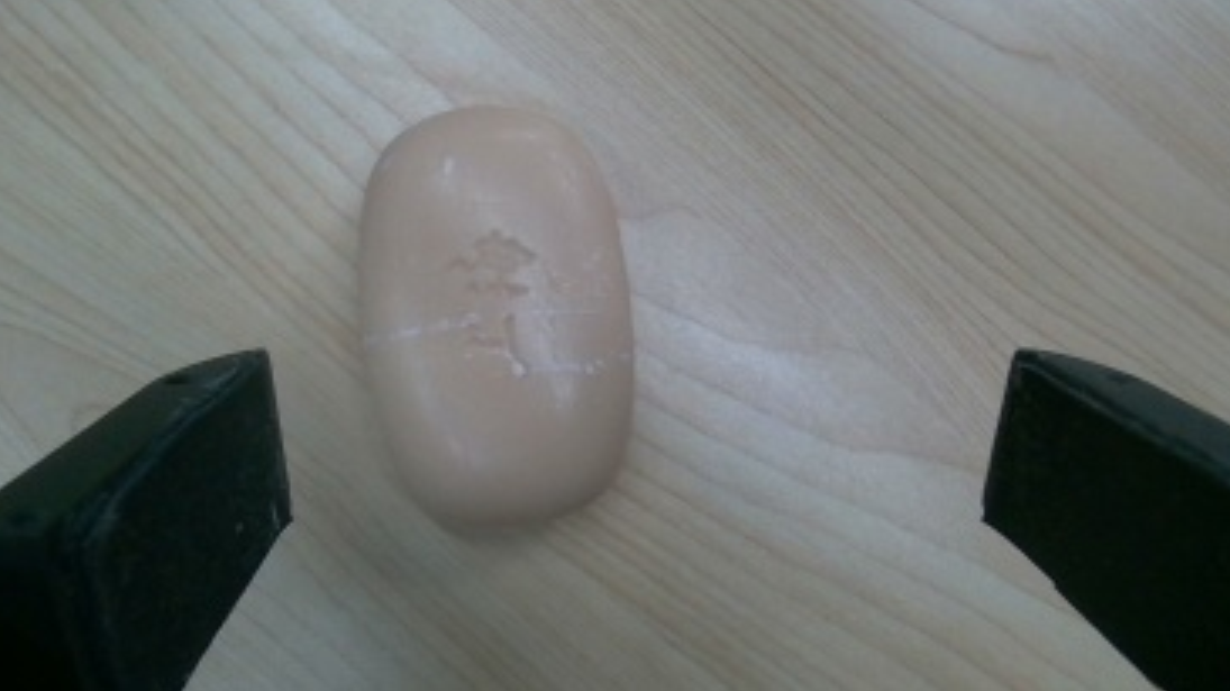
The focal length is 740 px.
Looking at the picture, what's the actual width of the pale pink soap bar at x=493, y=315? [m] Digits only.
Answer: 0.055
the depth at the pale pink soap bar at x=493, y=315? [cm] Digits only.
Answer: 14.7
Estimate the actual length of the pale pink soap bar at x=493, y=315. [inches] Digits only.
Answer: 3.5
